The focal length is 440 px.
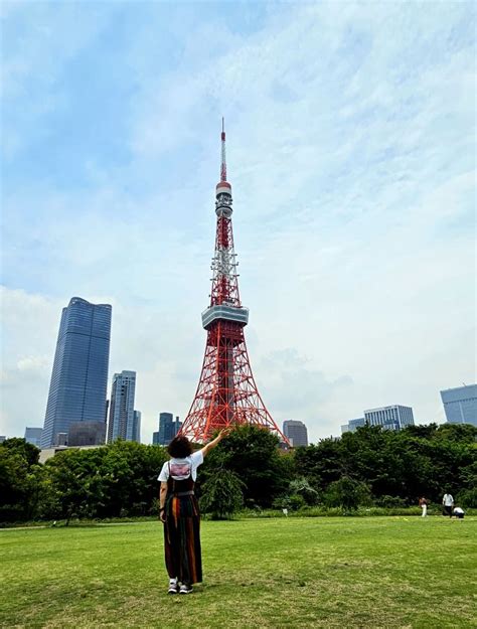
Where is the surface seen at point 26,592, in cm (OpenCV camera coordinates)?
(-229, 301, 471)

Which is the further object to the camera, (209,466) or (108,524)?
(209,466)

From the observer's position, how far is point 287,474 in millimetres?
28484

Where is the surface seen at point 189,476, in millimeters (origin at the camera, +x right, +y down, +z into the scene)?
(-516, 1712, 4605)

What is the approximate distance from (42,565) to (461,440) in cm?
3927

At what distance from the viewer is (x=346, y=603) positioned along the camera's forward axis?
3.81 m

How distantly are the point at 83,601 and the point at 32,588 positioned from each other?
115 cm

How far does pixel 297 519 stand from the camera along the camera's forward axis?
1792cm

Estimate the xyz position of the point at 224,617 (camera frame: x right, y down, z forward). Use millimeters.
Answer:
(-107, 2394, 3443)

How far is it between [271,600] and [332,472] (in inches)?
1034

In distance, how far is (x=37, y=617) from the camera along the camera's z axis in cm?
371

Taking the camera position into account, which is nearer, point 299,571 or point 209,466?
point 299,571

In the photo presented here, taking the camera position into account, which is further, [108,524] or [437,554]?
[108,524]

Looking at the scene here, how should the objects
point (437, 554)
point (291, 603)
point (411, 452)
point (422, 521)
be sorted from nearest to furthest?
1. point (291, 603)
2. point (437, 554)
3. point (422, 521)
4. point (411, 452)

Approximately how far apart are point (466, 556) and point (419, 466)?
21.9 m

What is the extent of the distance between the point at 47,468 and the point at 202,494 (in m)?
7.53

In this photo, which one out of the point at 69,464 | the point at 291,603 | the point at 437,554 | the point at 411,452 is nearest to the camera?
the point at 291,603

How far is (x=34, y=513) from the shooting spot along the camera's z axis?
2355 cm

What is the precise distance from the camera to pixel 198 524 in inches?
180

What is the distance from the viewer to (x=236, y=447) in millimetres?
28172

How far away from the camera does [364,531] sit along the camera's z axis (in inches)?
401

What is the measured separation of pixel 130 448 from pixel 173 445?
80.4ft

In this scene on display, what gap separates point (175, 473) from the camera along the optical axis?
457 cm
